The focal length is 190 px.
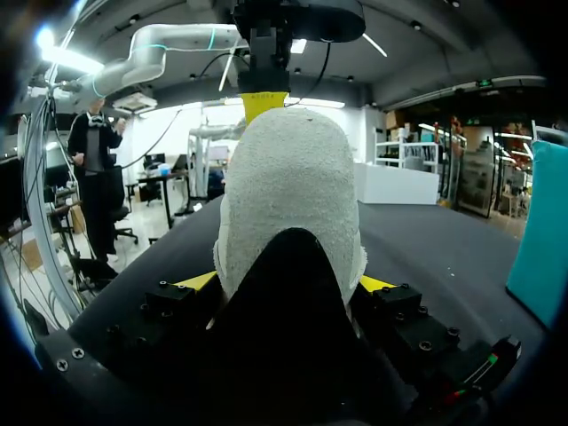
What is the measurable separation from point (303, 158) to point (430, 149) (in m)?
3.789

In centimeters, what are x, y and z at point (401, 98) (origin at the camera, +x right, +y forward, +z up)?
(273.2, 322.9, 262.2)

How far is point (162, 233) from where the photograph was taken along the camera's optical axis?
201.7 cm

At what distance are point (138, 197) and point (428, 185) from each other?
5.277 m

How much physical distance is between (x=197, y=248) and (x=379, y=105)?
17.725 ft

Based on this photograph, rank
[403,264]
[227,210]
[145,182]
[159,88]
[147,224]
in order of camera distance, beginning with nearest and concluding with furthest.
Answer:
[227,210], [403,264], [145,182], [147,224], [159,88]

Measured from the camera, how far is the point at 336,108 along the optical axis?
14.332 ft

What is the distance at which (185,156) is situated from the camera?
204.1cm

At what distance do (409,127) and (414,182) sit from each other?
421.2 cm

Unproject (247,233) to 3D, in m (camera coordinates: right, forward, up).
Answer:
(-0.015, 0.071, -0.009)

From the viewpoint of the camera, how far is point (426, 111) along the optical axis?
10.862 ft

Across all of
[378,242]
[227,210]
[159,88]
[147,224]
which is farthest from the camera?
[159,88]

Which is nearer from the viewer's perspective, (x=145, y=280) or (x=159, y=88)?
(x=145, y=280)

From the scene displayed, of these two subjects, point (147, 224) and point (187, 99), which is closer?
point (147, 224)

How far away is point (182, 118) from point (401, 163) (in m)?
5.575

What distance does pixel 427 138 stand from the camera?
8.494ft

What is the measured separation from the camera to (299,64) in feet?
11.205

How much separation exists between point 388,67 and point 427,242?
177.70 inches

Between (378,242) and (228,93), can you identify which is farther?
(228,93)

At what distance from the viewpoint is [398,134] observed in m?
3.512

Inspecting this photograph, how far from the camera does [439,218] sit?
0.326 m

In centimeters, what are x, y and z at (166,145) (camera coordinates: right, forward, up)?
(-329.3, 423.7, 178.0)

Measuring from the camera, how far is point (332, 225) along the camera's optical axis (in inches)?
2.79
